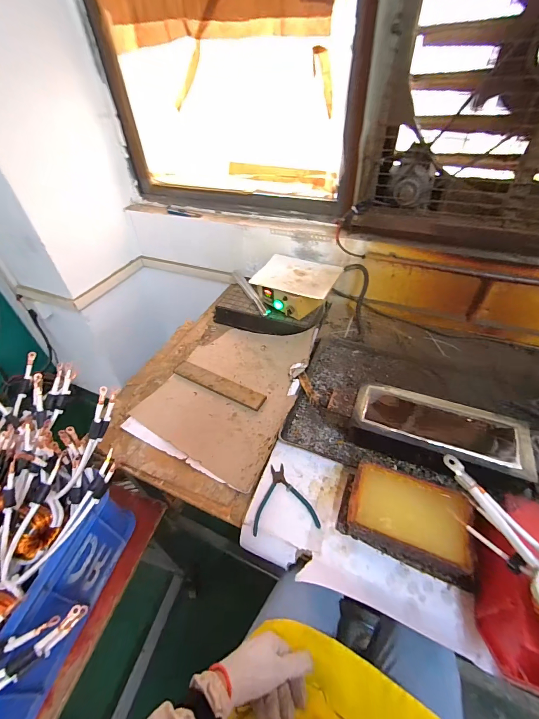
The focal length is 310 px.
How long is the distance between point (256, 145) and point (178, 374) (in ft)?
2.64

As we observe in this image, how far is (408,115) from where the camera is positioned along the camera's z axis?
867mm

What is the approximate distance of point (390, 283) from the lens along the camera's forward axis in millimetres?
1039

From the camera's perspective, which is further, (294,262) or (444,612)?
(294,262)

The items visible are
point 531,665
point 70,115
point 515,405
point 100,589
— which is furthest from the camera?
point 70,115

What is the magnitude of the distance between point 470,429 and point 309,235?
76.3 cm

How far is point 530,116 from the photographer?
27.12 inches

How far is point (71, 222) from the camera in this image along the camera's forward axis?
116.9cm

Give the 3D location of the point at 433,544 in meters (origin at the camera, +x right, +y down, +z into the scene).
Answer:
(0.282, 0.317, 0.532)

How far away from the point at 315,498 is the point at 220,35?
4.077 ft

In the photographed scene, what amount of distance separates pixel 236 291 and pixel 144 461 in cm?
66.4

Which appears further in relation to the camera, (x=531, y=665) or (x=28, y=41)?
(x=28, y=41)

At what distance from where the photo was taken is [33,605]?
1.562 ft

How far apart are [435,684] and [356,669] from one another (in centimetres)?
12.7

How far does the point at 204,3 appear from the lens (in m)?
0.83

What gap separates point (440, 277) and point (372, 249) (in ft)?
0.75

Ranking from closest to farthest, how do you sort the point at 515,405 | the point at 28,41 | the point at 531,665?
the point at 531,665 < the point at 515,405 < the point at 28,41

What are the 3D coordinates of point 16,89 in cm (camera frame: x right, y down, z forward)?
(-76.1, -81.1, 93.0)

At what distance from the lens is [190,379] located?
92.0 cm

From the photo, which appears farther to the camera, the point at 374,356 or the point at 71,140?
the point at 71,140

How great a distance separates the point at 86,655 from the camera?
0.56 m

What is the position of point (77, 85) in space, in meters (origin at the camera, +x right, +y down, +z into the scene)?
(-0.654, -0.933, 1.055)

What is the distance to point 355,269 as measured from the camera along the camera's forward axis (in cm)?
105.7
